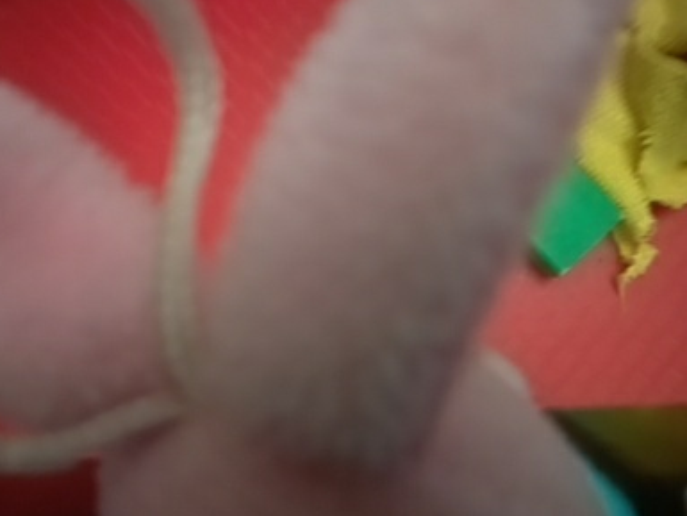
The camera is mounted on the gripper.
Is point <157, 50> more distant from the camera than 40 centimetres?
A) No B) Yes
A
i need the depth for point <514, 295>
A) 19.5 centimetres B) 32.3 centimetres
A
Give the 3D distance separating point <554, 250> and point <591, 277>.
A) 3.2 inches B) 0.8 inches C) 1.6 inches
B
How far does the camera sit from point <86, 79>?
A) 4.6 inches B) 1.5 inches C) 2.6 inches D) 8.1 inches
D
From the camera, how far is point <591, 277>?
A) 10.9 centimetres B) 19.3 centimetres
B
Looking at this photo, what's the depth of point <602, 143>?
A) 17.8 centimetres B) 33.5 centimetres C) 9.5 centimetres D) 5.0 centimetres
A
